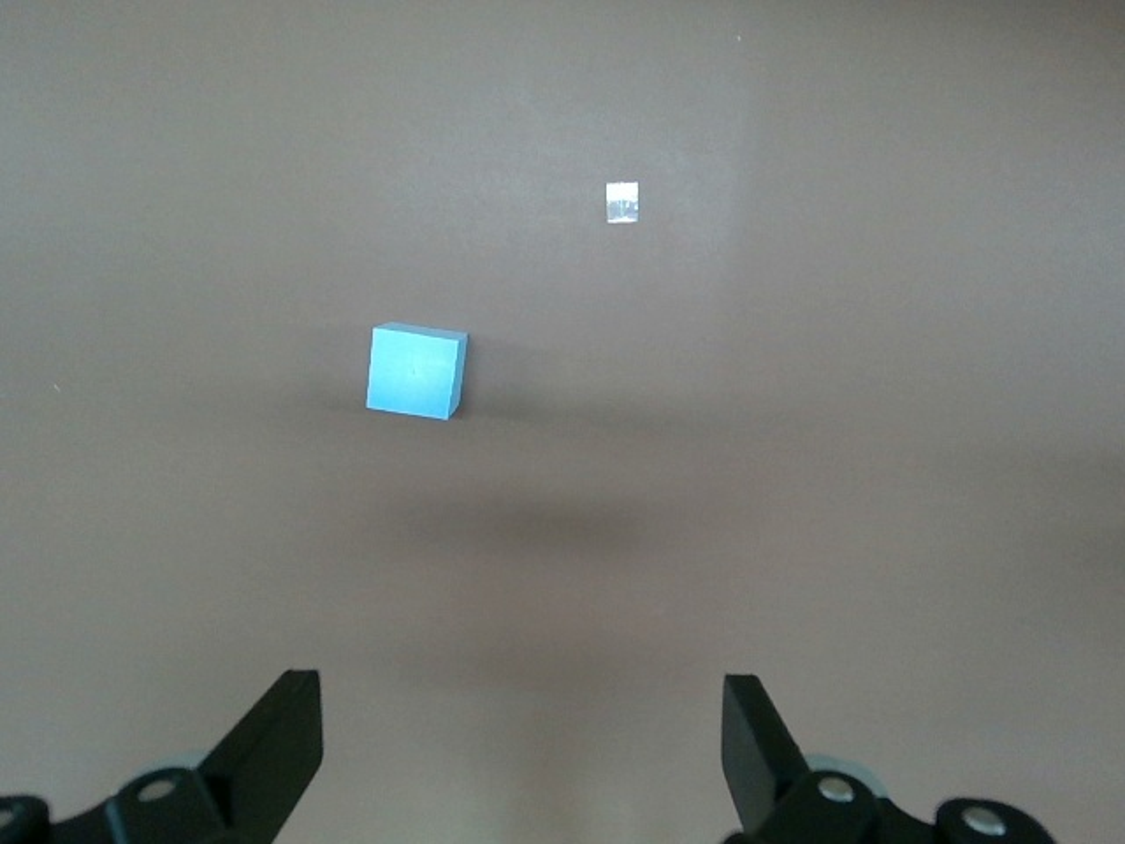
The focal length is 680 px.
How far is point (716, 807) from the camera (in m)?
0.66
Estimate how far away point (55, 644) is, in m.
0.60
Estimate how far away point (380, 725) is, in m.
0.63
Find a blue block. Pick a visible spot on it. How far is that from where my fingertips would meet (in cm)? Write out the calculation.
Where the fingertips would meet: at (525, 687), depth ≈ 16.4 cm
Blue block: at (415, 377), depth ≈ 50.0 cm
Ahead = object depth − fingertip depth = 50.0 − 16.4 = 33.6 cm
Right of the fingertips ≈ -10.1 cm
Down from the fingertips ≈ -10.1 cm
Total distance = √(ahead² + right² + down²) = √(33.6² + (-10.1)² + (-10.1)²) = 36.5 cm
